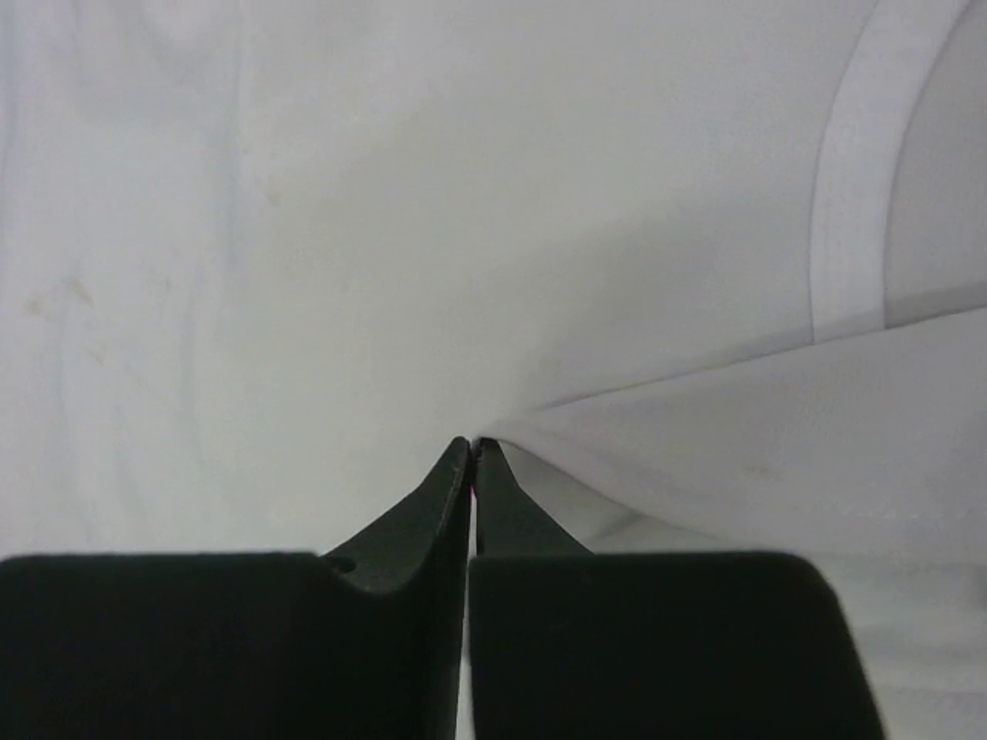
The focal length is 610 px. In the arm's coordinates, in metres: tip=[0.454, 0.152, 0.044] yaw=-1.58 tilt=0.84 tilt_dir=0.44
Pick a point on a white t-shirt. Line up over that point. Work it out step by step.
White t-shirt: at (320, 239)
Going straight down, the gripper lands at: (514, 432)
Error right in the image ~ -0.066 m
Error up in the image ~ 0.056 m
Image right, in the arm's axes = (cos(yaw), sin(yaw)) = (cos(-1.58), sin(-1.58)) = (-0.009, -1.000)
Image up, in the arm's axes = (-sin(yaw), cos(yaw)) = (1.000, -0.009)
Move = error right * image right + error up * image up = -0.066 * (-0.009, -1.000) + 0.056 * (1.000, -0.009) = (0.057, 0.065) m
New position = tip + move = (0.454, 0.152) + (0.057, 0.065) = (0.511, 0.217) m
Distance to move = sqrt(0.057**2 + 0.065**2) = 0.086 m
Lined up before moving (within 0.02 m)? 0.086 >= 0.02, so no
